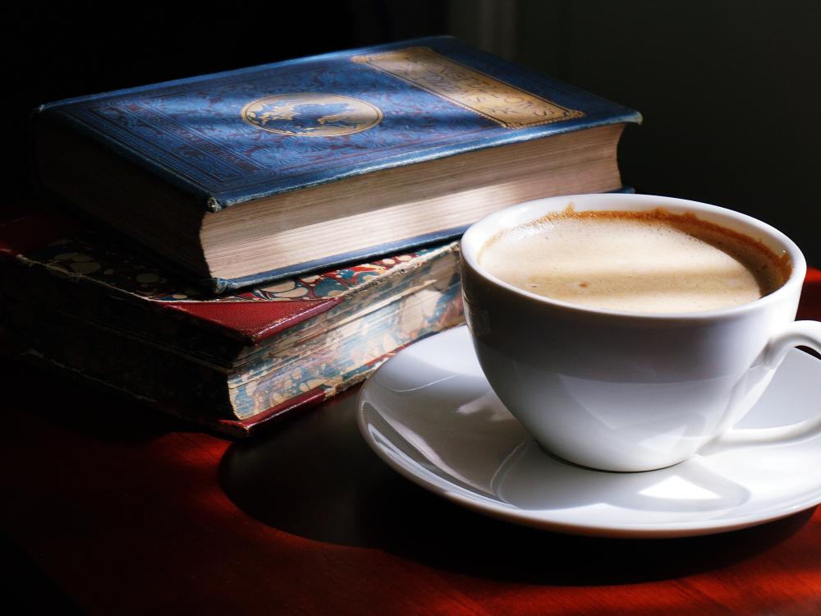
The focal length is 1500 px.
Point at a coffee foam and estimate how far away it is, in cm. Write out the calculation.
Location: (634, 260)
Edges: (481, 250), (789, 270)
Size in the image = sqrt((789 - 481)**2 + (270 - 250)**2) = 309 px
True size ~ 8.4 cm
Depth = focal length * true size / size in the image = 1500 * 8.4 / 309 = 40.8 cm
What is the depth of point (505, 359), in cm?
38.9
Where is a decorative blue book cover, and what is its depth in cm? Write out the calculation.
Location: (327, 119)
Edges: (40, 115), (631, 111)
Size in the image = sqrt((631 - 40)**2 + (115 - 111)**2) = 591 px
True size ~ 19.9 cm
Depth = focal length * true size / size in the image = 1500 * 19.9 / 591 = 50.5 cm
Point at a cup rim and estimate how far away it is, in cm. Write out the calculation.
Location: (649, 205)
Edges: (462, 235), (804, 267)
Size in the image = sqrt((804 - 462)**2 + (267 - 235)**2) = 343 px
True size ~ 9.3 cm
Depth = focal length * true size / size in the image = 1500 * 9.3 / 343 = 40.7 cm
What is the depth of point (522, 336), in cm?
38.1
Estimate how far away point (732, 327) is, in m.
0.369
